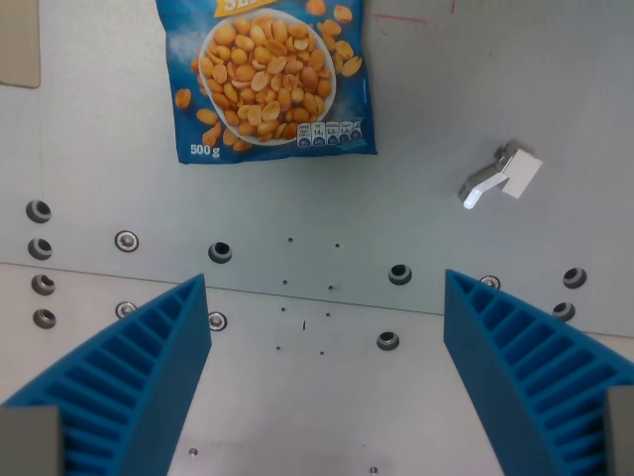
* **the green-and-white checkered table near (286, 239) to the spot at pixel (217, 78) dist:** Not in view.
